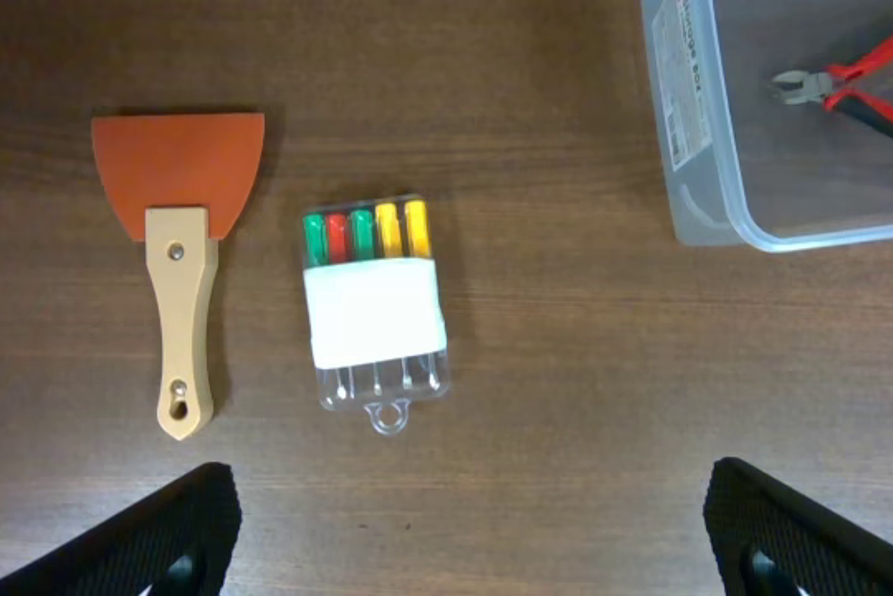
### After applying np.flipud to the image, which would appear lower, the matt orange blade or the wooden handle?
the matt orange blade

### Is the matt orange blade closer to the image's left edge than to its right edge?
yes

